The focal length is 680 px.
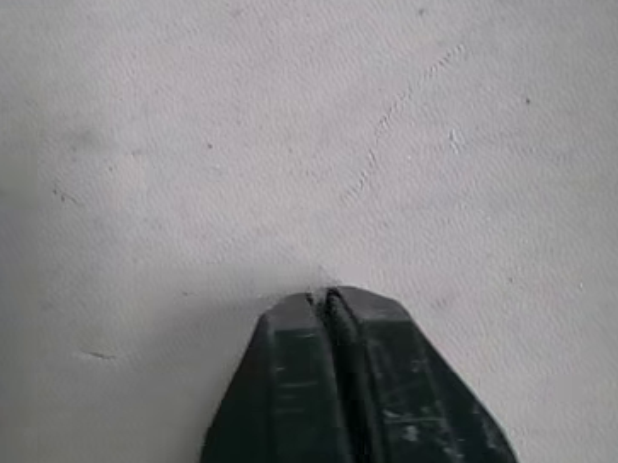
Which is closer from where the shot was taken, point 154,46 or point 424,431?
point 424,431

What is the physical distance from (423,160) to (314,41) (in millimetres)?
26

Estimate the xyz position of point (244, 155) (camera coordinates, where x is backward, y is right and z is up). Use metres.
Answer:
(-0.106, -0.010, 0.012)

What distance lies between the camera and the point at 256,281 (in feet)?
0.343

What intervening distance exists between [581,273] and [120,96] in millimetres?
79

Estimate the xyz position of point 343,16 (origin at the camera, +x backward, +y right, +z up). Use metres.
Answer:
(-0.109, 0.005, 0.034)

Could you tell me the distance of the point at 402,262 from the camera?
108 millimetres

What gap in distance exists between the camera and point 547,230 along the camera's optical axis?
0.368ft

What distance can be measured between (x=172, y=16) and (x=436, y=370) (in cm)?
6.7

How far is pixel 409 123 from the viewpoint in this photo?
0.359ft

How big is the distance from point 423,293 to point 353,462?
0.049 metres

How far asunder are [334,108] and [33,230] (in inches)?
2.00

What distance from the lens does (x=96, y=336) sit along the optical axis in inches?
4.03

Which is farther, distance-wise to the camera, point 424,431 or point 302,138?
point 302,138

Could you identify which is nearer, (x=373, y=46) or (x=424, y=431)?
(x=424, y=431)

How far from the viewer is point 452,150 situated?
11.0 centimetres

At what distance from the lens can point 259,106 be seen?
10.7 cm

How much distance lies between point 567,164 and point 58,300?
0.084 metres

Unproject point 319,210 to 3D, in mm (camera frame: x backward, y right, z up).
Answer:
(-107, 1, 3)

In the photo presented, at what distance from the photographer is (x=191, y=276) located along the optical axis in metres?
0.105

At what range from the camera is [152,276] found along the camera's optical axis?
0.104 meters
